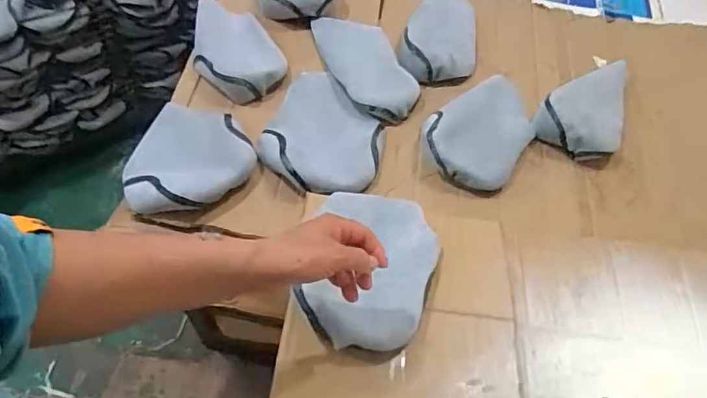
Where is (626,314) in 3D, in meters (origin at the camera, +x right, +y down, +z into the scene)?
(0.357, 0.152, 0.665)

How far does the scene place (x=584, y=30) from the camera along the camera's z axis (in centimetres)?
114.9

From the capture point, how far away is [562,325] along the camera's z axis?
2.136ft

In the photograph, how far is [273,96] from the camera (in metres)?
0.95

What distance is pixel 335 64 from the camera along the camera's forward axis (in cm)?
97.6

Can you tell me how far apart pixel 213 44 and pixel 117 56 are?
610mm

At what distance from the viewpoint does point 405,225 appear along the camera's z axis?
705 mm

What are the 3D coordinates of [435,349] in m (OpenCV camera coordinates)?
(0.100, 0.183, 0.617)

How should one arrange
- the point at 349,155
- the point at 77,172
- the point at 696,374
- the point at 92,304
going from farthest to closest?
the point at 77,172
the point at 349,155
the point at 696,374
the point at 92,304

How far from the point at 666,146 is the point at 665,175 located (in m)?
0.06

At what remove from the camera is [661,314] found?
26.00 inches

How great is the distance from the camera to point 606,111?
951mm

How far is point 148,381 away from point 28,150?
29.63 inches

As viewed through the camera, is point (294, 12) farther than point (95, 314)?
Yes

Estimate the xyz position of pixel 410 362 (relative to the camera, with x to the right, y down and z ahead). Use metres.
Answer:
(0.067, 0.194, 0.602)

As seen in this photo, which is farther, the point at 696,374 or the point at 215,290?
the point at 696,374

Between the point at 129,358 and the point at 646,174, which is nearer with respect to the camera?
the point at 646,174

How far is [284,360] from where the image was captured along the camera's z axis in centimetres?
56.2

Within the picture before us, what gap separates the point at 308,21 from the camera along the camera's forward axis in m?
1.04

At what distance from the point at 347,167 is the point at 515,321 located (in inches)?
14.19

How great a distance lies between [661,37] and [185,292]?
1.16 metres

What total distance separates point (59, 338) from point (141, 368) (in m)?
0.96

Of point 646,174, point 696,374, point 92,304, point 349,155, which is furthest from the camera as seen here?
point 646,174
